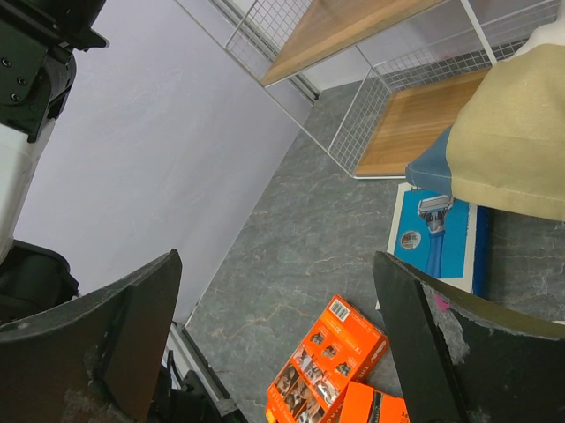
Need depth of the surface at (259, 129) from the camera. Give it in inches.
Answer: 36.2 inches
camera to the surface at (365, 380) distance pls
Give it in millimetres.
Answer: 417 millimetres
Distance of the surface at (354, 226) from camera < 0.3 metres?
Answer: no
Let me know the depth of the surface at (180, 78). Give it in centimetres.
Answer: 80.1 centimetres
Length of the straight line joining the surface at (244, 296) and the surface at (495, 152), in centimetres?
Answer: 53.0 centimetres
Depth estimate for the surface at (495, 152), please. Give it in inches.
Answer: 11.2 inches
